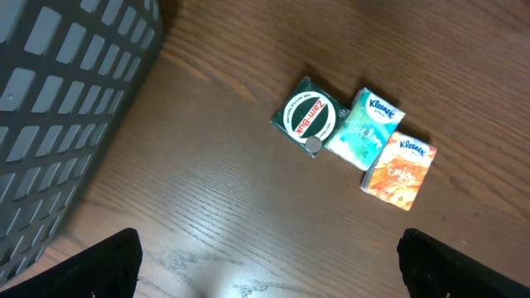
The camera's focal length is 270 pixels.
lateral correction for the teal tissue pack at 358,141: right
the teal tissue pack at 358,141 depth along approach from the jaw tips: 18.5 centimeters
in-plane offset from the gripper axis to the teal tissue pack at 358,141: right 9.5 centimeters, down 4.4 centimeters
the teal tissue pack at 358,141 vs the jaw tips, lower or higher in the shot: higher
